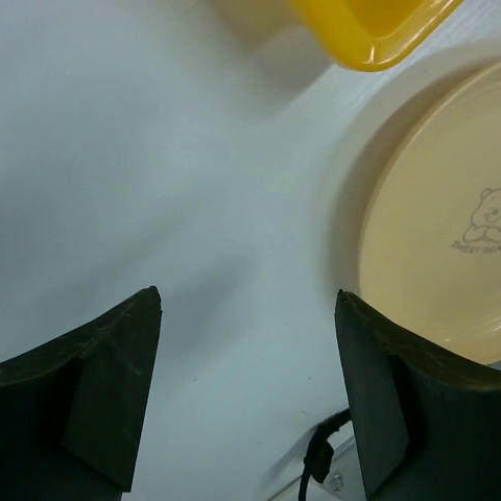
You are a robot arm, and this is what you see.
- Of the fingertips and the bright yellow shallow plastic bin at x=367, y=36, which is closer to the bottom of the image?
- The fingertips
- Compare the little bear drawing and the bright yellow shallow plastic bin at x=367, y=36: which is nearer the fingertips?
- The bright yellow shallow plastic bin
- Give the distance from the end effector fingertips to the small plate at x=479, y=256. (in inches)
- 7.2in
